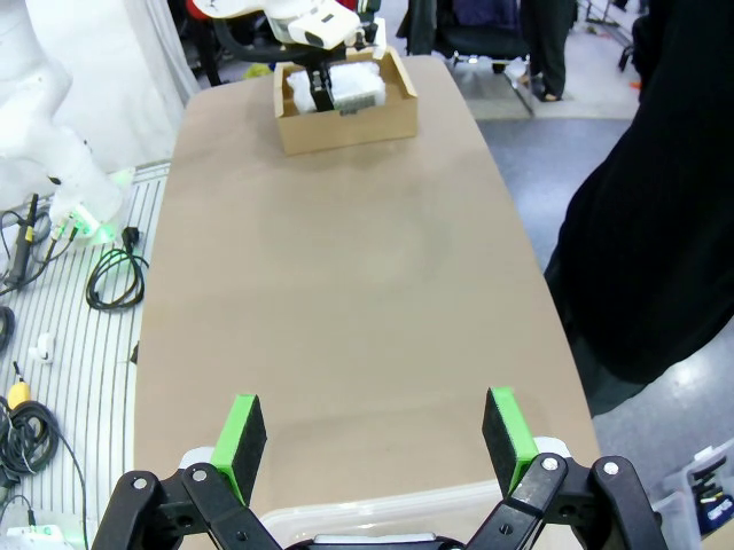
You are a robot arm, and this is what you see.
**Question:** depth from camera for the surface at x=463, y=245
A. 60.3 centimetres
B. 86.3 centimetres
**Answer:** A

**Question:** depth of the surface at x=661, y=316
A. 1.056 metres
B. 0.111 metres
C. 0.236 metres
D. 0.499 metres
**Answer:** D

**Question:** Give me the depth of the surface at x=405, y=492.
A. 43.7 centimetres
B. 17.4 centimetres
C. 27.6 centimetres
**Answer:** A

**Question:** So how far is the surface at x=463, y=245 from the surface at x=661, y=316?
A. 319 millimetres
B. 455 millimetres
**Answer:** A

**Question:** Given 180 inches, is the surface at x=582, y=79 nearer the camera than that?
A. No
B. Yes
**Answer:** B

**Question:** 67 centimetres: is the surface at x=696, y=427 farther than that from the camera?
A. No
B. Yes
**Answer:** B

